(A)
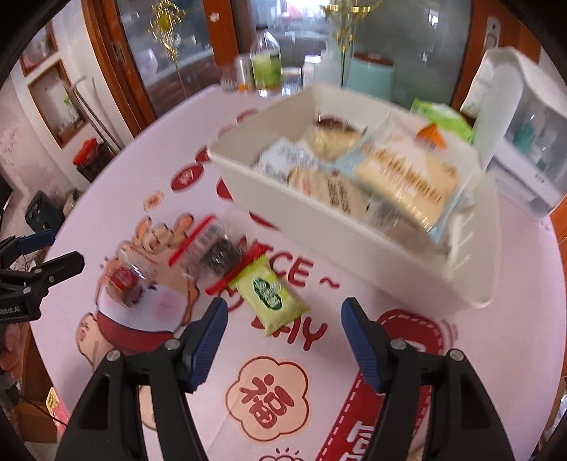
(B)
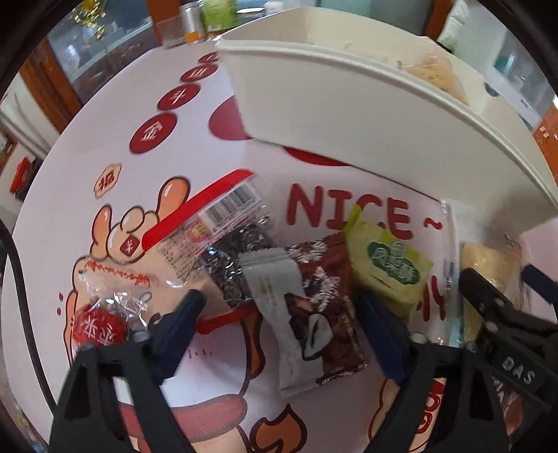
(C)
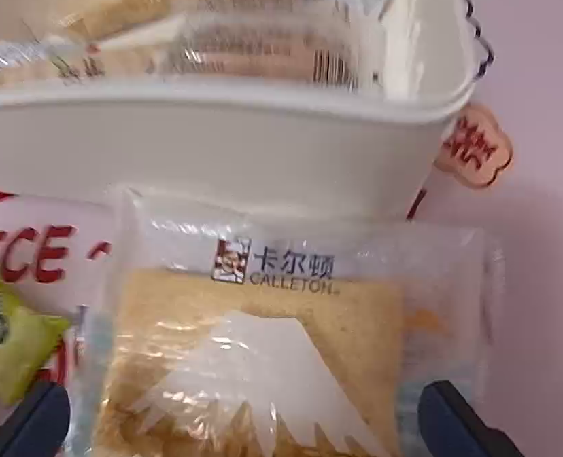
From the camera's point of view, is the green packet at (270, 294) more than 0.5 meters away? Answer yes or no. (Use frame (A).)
no
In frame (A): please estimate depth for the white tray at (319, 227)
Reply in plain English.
Estimated at 0.186 meters.
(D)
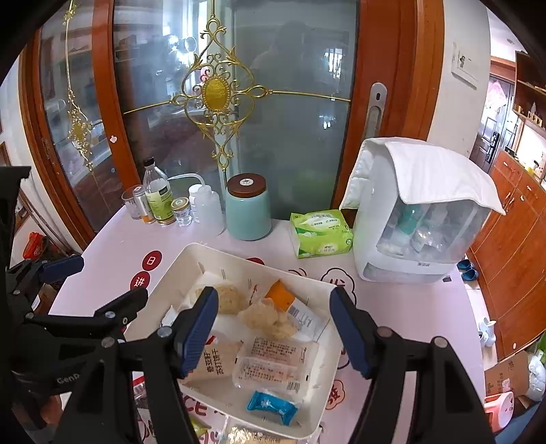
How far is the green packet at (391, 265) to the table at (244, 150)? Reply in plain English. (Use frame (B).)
About 0.131 meters apart.
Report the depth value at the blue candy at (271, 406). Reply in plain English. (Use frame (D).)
It's about 0.235 meters away.
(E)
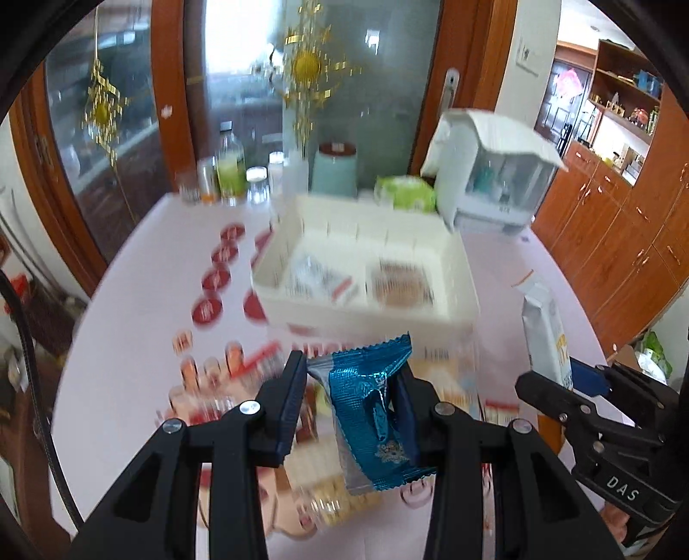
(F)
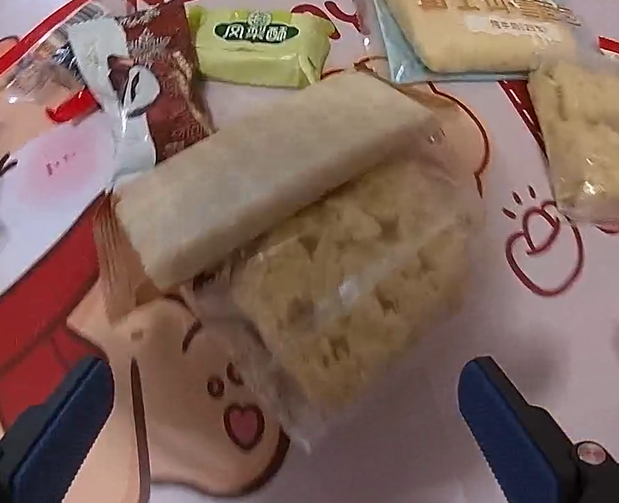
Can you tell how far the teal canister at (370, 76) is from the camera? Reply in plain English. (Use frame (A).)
It's about 0.307 meters away.
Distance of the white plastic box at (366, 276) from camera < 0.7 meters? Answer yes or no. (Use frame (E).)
yes
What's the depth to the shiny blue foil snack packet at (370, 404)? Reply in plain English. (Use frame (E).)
The shiny blue foil snack packet at (370, 404) sits about 0.106 meters away.
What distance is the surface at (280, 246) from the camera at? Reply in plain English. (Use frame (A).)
Somewhere near 0.243 meters.
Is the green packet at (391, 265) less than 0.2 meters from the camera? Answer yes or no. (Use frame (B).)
yes
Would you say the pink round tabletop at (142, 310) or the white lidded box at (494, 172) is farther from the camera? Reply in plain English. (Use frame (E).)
The white lidded box, it's more distant.
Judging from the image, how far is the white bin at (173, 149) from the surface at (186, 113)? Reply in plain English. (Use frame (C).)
Close to 0.022 meters.
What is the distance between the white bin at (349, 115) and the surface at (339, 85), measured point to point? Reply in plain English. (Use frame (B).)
They're about 0.022 meters apart.
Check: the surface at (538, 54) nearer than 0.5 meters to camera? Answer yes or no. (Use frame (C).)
yes
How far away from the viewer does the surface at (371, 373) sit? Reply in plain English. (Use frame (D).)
It's 0.063 meters away.
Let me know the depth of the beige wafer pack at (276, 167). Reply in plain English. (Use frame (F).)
Somewhere near 0.131 meters.
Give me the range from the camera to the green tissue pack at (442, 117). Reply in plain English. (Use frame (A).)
Estimated at 0.286 meters.
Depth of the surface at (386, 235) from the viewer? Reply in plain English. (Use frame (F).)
Close to 0.129 meters.
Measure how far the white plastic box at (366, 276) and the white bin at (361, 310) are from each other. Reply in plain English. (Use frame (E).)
0.152 meters or so.
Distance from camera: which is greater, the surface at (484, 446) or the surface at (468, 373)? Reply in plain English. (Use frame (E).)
The surface at (468, 373) is further.
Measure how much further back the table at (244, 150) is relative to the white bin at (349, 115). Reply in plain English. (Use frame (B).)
I'd say 0.050 meters.
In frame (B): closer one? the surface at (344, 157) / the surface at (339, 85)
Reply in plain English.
The surface at (339, 85) is in front.
